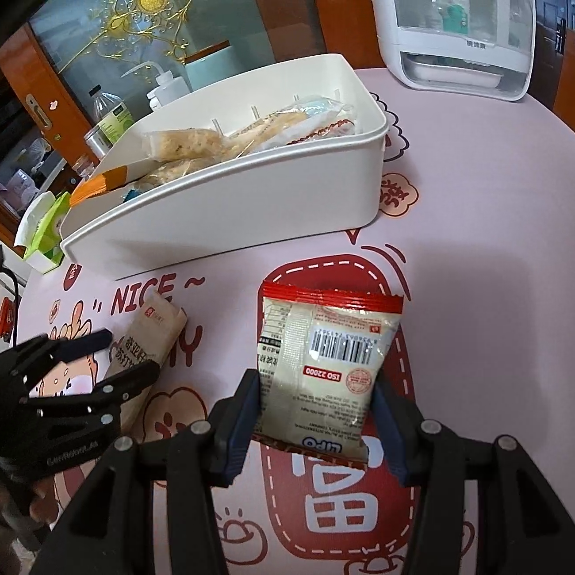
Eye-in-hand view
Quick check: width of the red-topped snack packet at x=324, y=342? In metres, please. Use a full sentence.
To grasp the red-topped snack packet at x=324, y=342, the gripper must open about 0.051 metres.
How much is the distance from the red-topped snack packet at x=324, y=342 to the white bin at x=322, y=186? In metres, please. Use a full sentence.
Between the red-topped snack packet at x=324, y=342 and the white bin at x=322, y=186, the distance is 0.099 metres.
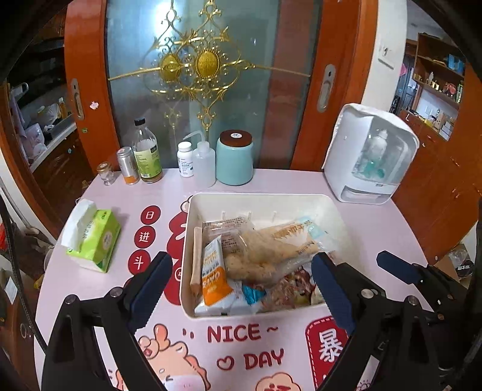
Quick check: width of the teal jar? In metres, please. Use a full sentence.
To grasp the teal jar, the gripper must open about 0.098 metres.
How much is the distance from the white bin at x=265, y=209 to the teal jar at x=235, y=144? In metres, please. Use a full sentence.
Between the white bin at x=265, y=209 and the teal jar at x=235, y=144, the distance is 0.182 metres.
